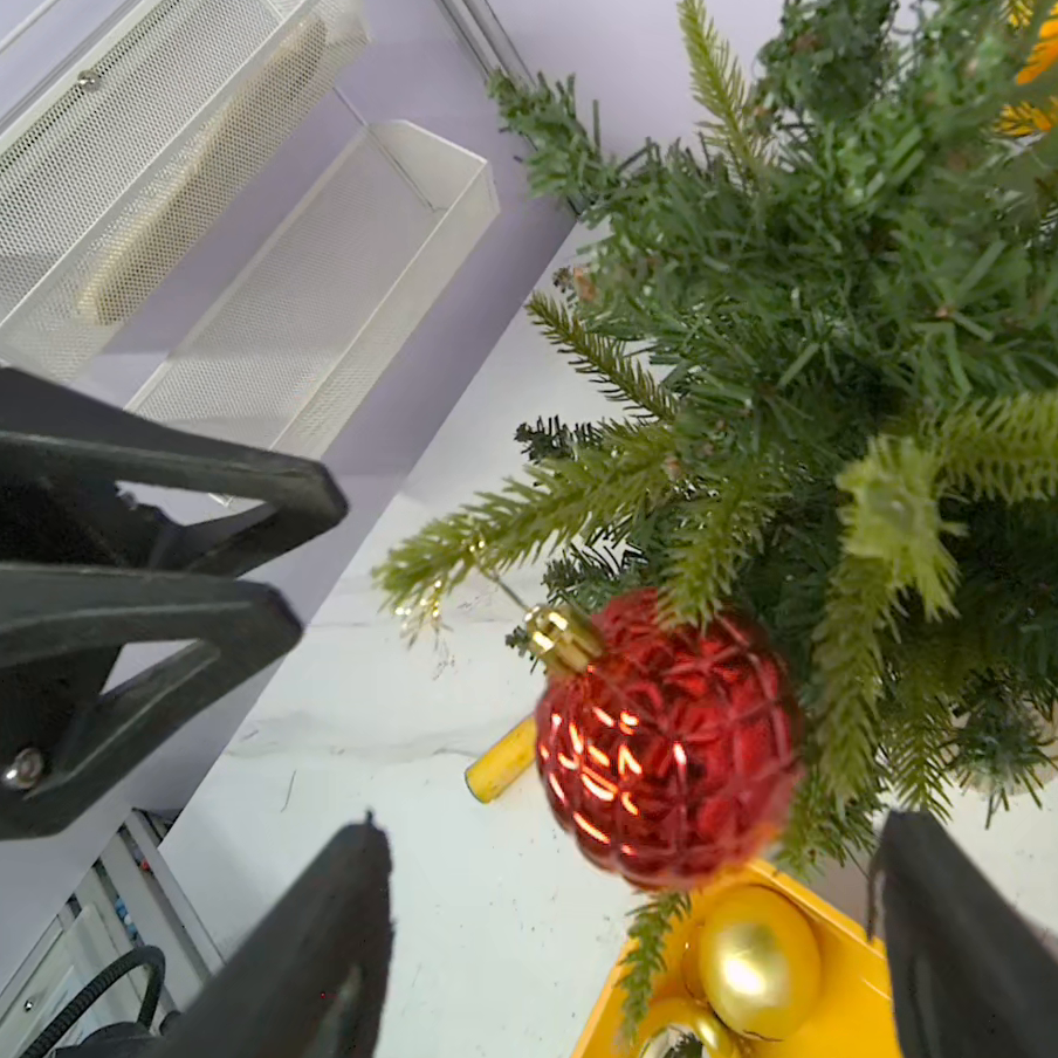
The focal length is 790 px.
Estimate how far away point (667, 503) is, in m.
0.190
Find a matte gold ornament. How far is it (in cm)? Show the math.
Pixel: (751, 946)
Endpoints: (695, 962), (819, 962)
Span in the image = 819 - 695 = 124 px
True span: about 5.9 cm
Depth = focal length * true span / span in the image = 790 * 5.9 / 124 = 37.6 cm
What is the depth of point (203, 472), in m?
0.160
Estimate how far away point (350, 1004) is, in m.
0.085
